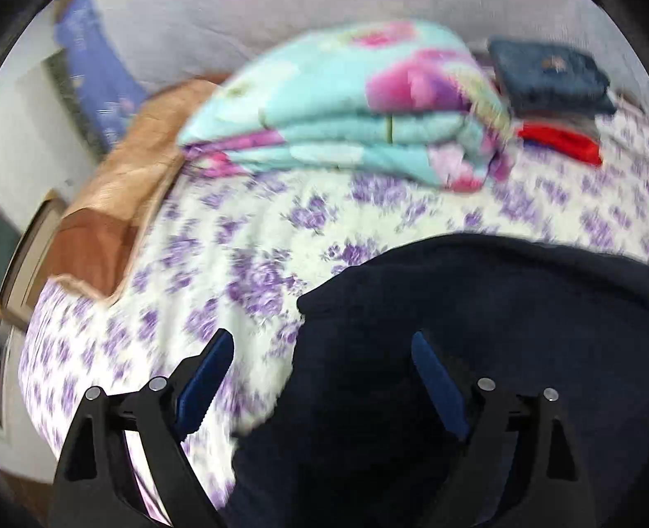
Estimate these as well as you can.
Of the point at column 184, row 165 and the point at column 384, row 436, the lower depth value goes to the point at column 384, row 436.
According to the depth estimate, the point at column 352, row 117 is 0.240 meters from the camera.
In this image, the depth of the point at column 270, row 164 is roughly 0.311 meters.
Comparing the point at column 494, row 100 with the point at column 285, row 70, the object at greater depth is the point at column 285, row 70.
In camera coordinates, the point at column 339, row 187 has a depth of 0.280 meters.
